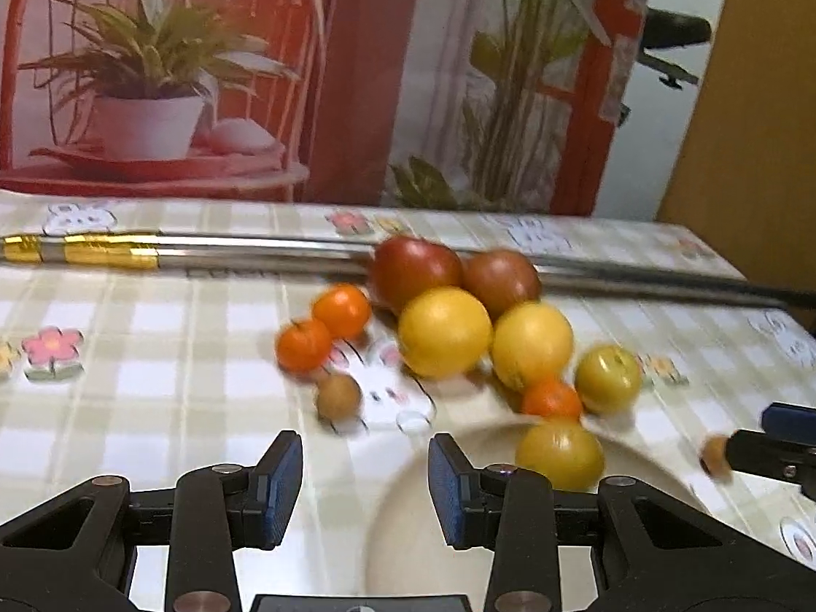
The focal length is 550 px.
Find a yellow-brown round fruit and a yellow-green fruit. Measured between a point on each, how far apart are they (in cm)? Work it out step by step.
Yellow-brown round fruit: at (609, 377), depth ≈ 32.0 cm
Yellow-green fruit: at (531, 351), depth ≈ 32.5 cm
Difference across the image ≈ 5.5 cm
Depth difference = 32.5 − 32.0 = 0.5 cm
Straight-line distance = √(difference across the image² + depth difference²) = √(5.5² + 0.5²) = 5.5 cm
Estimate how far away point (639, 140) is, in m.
1.100
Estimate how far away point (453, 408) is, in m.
0.330
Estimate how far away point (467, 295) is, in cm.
34.2
